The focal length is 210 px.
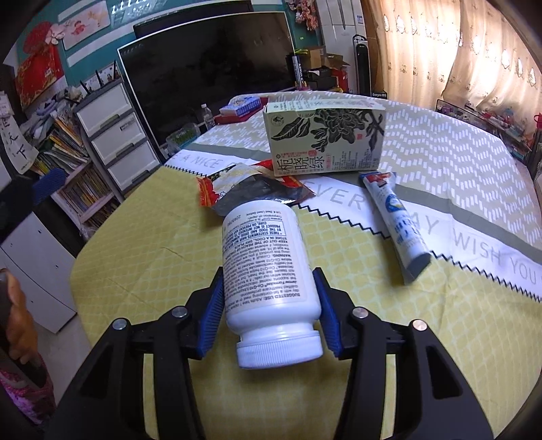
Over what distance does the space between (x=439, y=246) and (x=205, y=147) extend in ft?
1.157

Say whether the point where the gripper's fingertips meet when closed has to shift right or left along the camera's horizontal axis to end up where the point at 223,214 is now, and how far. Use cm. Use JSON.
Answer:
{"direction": "left", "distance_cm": 4.2}

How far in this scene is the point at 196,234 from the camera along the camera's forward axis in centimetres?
19.3

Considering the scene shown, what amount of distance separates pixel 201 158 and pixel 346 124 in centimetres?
22.2

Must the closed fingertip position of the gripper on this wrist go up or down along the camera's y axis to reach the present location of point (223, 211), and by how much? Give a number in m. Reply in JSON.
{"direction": "up", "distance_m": 0.045}

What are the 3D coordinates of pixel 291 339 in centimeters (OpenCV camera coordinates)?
(0.9, 4.7, 7.3)

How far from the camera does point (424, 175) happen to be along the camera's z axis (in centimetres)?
18.2

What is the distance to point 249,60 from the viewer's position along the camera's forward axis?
1.320 meters

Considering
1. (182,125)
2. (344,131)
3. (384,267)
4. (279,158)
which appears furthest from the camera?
(182,125)

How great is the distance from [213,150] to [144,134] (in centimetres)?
101.3

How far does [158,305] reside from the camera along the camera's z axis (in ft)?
0.482

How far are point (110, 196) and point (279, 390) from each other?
4.874 feet

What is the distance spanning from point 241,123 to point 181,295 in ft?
1.071

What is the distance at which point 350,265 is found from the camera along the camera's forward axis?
0.140 meters

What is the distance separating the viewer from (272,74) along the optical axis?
151.5 cm

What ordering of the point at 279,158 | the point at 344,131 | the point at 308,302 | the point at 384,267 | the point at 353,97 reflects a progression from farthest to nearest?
the point at 353,97 → the point at 279,158 → the point at 344,131 → the point at 384,267 → the point at 308,302

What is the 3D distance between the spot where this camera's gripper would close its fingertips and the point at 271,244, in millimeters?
42

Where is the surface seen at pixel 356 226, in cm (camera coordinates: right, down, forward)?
(7.3, 0.4, 16.2)

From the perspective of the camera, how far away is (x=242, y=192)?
0.183m

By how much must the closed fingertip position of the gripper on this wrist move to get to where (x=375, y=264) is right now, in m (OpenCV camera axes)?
(0.076, -0.005, 0.006)

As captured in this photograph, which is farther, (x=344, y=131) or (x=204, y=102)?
(x=204, y=102)

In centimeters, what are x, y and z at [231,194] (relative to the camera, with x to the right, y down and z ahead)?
(-3.3, -2.4, 17.9)

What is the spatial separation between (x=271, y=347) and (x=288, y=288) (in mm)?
26

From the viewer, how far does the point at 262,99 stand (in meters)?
0.406

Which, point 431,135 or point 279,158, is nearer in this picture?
point 279,158

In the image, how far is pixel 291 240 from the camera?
4.01 inches

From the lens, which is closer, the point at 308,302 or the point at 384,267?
the point at 308,302
